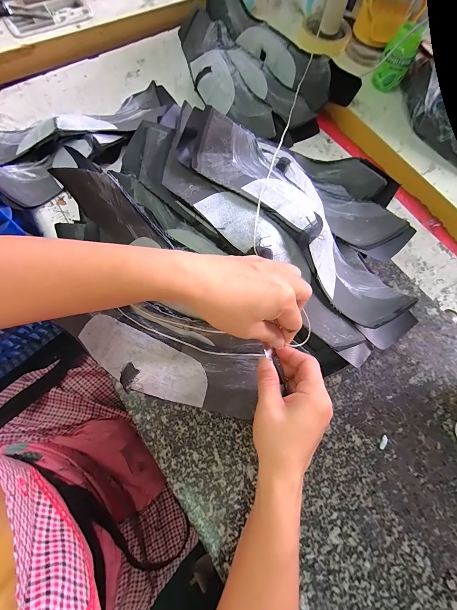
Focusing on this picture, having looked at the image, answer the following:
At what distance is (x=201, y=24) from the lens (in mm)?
509

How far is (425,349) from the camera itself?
334mm

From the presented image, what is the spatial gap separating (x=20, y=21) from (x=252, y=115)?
0.457 metres

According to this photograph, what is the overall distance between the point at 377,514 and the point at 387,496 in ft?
0.066

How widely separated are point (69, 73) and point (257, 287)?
59.6 centimetres

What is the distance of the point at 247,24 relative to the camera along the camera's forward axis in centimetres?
48.7

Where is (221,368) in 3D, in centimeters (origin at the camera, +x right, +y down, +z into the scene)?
(-0.8, 6.9, 29.7)

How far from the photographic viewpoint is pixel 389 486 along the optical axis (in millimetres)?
288

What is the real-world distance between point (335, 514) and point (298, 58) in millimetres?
648

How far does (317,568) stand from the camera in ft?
0.869

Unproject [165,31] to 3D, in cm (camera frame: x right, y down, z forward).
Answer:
(-12.2, -53.3, 53.4)

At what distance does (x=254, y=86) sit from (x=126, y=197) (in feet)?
1.163

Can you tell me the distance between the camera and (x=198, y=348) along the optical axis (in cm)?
28.3

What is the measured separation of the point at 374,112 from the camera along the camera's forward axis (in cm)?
45.5

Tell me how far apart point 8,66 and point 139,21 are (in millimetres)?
251

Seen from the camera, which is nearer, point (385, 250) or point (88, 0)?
point (385, 250)

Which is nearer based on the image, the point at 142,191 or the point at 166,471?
the point at 166,471

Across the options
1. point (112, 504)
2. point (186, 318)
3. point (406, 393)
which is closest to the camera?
point (186, 318)

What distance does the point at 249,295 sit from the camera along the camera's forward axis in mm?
195

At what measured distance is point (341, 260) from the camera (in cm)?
33.2

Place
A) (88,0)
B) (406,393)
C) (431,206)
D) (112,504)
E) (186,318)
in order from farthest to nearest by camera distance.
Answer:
(88,0) → (431,206) → (112,504) → (406,393) → (186,318)

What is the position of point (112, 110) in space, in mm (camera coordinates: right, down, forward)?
(-197, -331, 467)

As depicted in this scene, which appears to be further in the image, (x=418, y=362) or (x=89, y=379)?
(x=89, y=379)
